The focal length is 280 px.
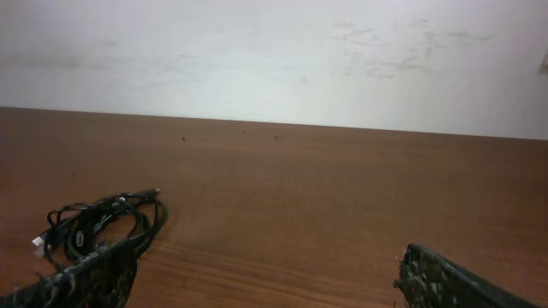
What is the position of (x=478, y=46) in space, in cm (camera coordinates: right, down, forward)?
(36.6, -18.9, 48.7)

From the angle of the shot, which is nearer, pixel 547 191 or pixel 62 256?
pixel 62 256

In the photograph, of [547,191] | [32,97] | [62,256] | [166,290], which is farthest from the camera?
[32,97]

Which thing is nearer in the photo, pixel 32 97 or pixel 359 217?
pixel 359 217

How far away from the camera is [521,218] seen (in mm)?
348

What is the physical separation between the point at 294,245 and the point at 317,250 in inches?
1.01

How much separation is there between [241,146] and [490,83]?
48.0cm

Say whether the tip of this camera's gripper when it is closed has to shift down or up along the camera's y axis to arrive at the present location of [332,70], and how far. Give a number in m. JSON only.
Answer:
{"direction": "up", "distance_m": 0.202}

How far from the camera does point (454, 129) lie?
1.850 ft

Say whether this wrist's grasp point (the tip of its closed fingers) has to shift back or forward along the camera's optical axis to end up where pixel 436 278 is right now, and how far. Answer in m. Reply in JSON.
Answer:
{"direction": "back", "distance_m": 0.019}

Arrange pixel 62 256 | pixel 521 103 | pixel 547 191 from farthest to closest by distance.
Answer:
pixel 521 103, pixel 547 191, pixel 62 256

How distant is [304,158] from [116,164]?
0.336 meters

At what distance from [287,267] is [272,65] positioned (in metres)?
0.420

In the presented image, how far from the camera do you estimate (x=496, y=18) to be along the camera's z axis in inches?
18.20

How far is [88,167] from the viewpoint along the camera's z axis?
0.487m

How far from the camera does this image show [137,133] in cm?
60.8

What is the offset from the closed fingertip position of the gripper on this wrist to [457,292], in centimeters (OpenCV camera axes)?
(4.6, -0.1, -2.7)

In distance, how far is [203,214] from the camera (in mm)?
372

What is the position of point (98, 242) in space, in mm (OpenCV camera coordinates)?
(-207, 107, 330)

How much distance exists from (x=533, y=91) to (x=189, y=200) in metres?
0.629

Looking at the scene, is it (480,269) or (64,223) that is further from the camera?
(64,223)

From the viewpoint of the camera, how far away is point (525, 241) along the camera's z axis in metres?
0.316

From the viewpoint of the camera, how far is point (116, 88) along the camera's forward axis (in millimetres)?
693

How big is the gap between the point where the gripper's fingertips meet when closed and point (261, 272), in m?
0.215

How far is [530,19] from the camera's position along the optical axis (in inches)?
17.87

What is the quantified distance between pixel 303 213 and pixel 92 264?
0.313 m

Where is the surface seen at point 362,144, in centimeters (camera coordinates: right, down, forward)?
(17.6, -1.8, 53.8)
